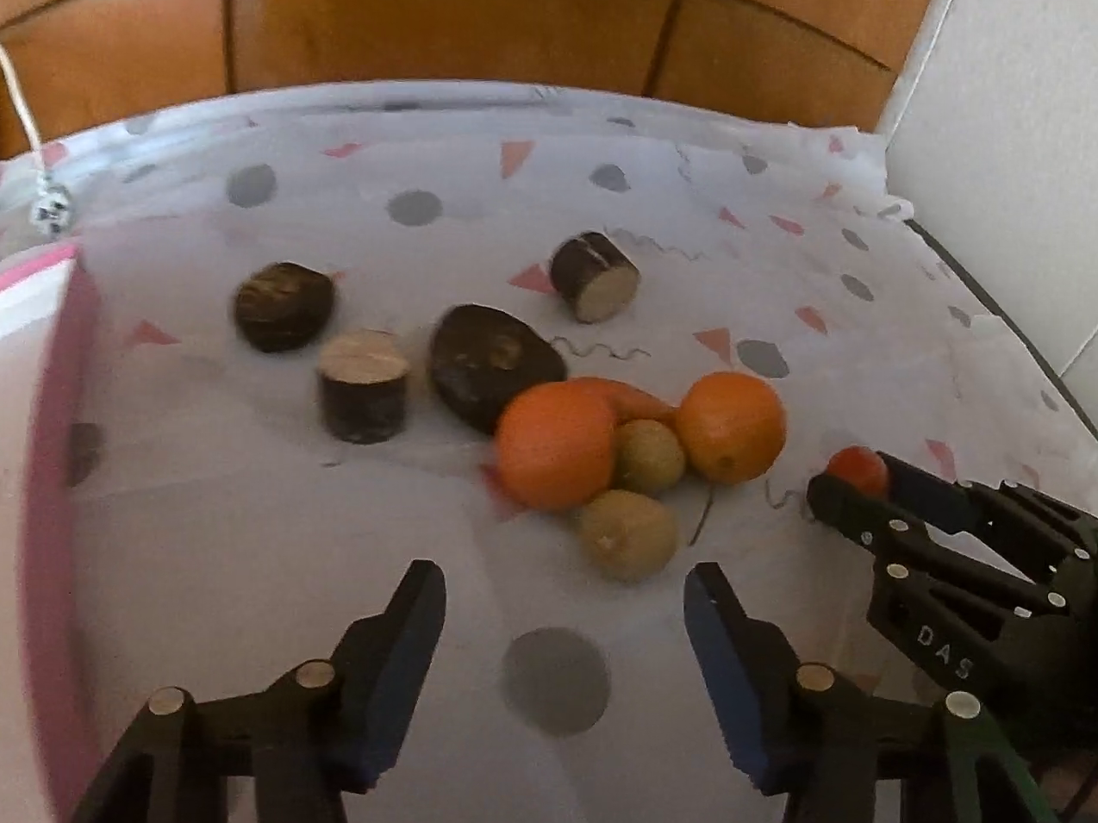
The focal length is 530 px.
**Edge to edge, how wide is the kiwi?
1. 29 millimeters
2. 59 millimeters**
1

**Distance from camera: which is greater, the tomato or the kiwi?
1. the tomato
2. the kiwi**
1

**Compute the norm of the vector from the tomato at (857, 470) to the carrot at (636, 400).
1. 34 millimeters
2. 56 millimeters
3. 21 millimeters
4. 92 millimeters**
4

